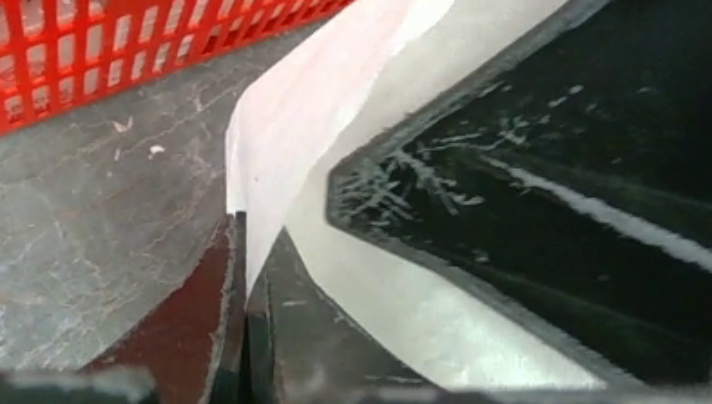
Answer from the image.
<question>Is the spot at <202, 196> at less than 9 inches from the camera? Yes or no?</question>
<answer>No</answer>
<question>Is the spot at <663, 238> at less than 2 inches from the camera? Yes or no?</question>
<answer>No</answer>
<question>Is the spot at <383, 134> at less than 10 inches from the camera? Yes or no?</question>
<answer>Yes</answer>
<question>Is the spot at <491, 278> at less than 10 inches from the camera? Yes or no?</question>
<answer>Yes</answer>
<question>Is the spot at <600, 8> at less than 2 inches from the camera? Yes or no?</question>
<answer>No</answer>
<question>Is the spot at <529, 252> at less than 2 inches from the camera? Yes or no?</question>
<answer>No</answer>
